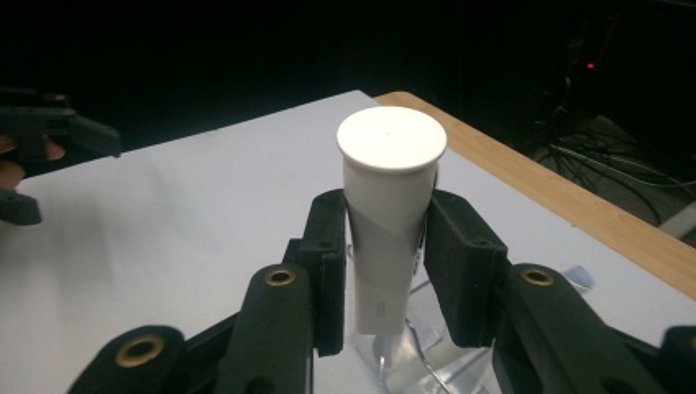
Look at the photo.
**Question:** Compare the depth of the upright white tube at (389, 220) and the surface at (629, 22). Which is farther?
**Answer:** The surface at (629, 22).

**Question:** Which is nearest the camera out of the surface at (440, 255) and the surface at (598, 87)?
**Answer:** The surface at (440, 255).

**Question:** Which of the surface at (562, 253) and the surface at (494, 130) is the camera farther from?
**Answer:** The surface at (494, 130).

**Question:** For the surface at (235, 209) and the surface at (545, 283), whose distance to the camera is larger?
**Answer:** The surface at (235, 209).

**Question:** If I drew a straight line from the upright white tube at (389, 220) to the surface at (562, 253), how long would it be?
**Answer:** 32.2 cm.

